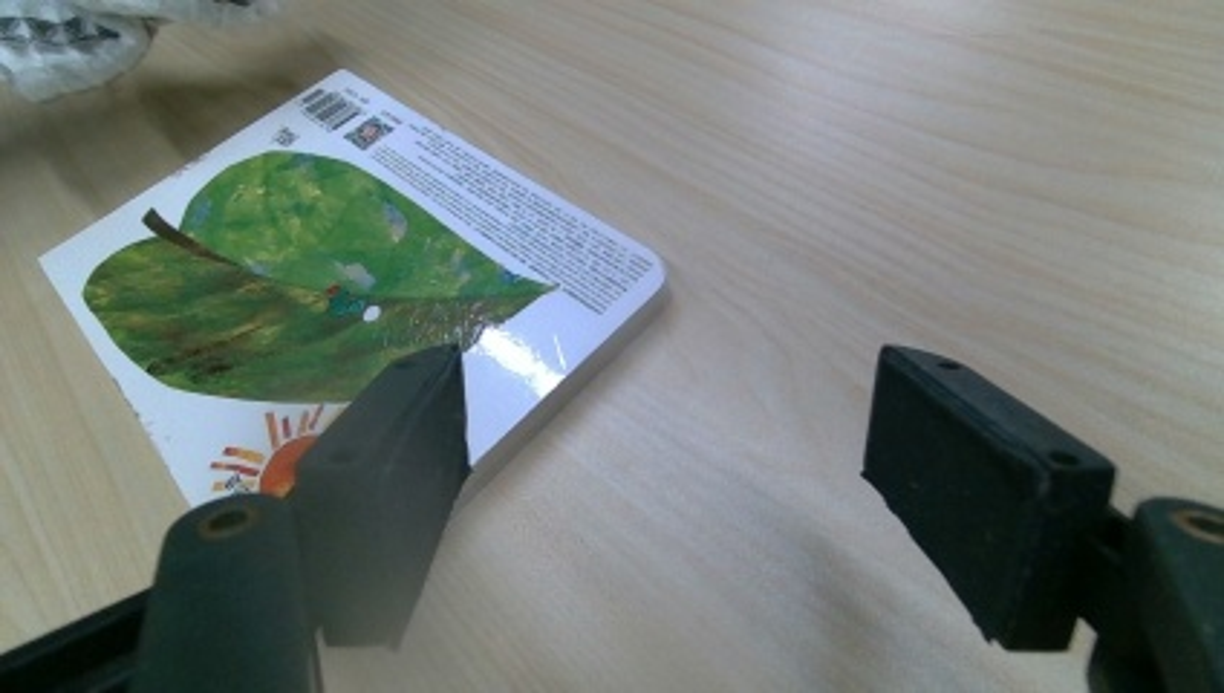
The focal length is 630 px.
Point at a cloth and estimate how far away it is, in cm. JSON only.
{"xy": [73, 41], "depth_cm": 22.0}
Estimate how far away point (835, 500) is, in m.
0.138
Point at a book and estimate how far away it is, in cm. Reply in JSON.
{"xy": [344, 243], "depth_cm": 19.3}
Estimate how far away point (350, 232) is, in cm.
19.6
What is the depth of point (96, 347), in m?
0.185
